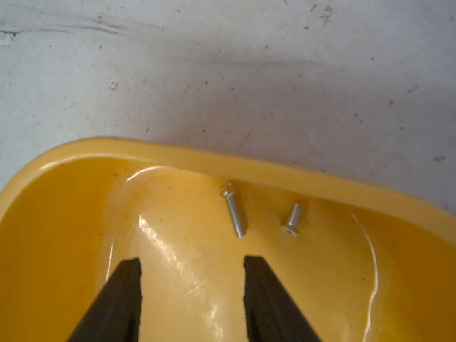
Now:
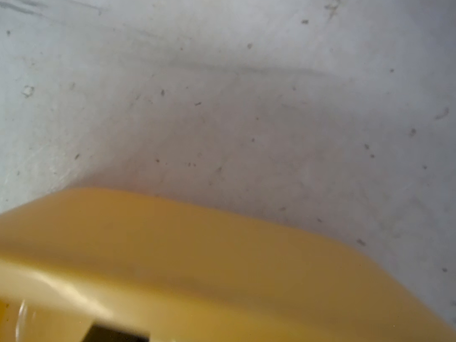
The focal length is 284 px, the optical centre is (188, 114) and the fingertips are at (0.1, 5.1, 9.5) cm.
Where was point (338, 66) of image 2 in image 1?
[332, 57]
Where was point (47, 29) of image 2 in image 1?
[126, 43]
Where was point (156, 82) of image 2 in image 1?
[201, 76]
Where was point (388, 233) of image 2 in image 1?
[377, 178]
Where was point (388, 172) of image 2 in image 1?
[374, 133]
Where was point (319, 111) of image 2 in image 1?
[319, 90]
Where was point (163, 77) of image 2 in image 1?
[206, 72]
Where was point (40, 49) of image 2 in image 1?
[121, 57]
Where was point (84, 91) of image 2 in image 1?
[152, 84]
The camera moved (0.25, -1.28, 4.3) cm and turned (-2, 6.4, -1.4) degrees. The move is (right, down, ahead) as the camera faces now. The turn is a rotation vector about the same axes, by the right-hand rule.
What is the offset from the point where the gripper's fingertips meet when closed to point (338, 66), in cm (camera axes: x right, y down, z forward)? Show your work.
In image 1: (332, 57)
Lens distortion: small
Without the rotation = (332, 57) rotated by (2, -6.4, 1.4) degrees = (296, 53)
Disparity in x = 296 - 338 = -42 px
Pixels from centre = 296 - 188 = 108 px
Depth = (focal length * move right - pixels from centre * move ahead) / disparity = (284 * 0.25 - 108 * 4.3) / (-42) = (71 - 464.4) / (-42) = -393.4 / (-42) = 9.4 cm
Right of the camera = (x - centre x) * depth / focal length = (338 - 188) * 9.4 / 284 = 5.0 cm
Down from the camera = (y - centre y) * depth / focal length = (66 - 114) * 9.4 / 284 = -1.6 cm
From the fingertips = (right, down, depth) - fingertips = (5.0, -1.6, 9.4) - (0.1, 5.1, 9.5) = (4.9, -6.7, -0.1) cm
If I closed now, would that point be between the fingertips? no
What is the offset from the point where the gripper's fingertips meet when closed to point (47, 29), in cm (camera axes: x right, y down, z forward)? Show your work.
In image 1: (126, 43)
Lens distortion: small
Without the rotation = (126, 43) rotated by (2, -6.4, 1.4) degrees = (93, 28)
Disparity in x = 93 - 47 = 46 px
Pixels from centre = 93 - 188 = -95 px
Depth = (focal length * move right - pixels from centre * move ahead) / disparity = (284 * 0.25 - (-95) * 4.3) / 46 = (71 - (-408.5)) / 46 = 479.5 / 46 = 10.4 cm
Right of the camera ≈ -5.2 cm
Down from the camera ≈ -2.9 cm
From the fingertips = (right, down, depth) - fingertips = (-5.2, -2.9, 10.4) - (0.1, 5.1, 9.5) = (-5.3, -8.0, 0.9) cm
If I closed now, would that point be between the fingertips? no
